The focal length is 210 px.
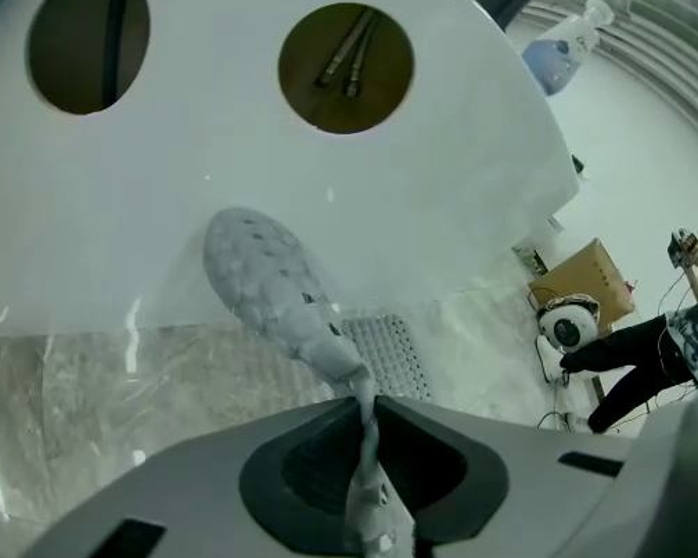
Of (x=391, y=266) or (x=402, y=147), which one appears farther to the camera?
(x=391, y=266)

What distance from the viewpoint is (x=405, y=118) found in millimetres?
165

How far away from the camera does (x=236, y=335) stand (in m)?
0.40

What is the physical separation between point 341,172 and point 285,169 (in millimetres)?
55

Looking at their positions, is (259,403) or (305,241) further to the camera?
(259,403)

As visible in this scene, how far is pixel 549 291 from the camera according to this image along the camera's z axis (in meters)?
1.16

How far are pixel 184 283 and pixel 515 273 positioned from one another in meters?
1.82

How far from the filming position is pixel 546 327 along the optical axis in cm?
96.3

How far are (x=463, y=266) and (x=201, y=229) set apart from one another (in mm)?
548

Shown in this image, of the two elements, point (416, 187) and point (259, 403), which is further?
point (259, 403)

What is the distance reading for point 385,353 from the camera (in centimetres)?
51.2

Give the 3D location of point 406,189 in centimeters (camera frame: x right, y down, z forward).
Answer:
(6.9, -11.2, 24.3)

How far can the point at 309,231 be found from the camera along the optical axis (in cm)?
26.4

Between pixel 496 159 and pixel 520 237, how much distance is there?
34.3cm

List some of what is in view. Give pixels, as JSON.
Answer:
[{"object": "cardboard box", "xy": [583, 272]}, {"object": "bottle", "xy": [565, 56]}]

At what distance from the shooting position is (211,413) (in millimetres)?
302

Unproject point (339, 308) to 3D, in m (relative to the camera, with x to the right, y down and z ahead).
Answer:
(-0.022, 0.070, 0.503)

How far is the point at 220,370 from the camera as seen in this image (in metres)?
0.35
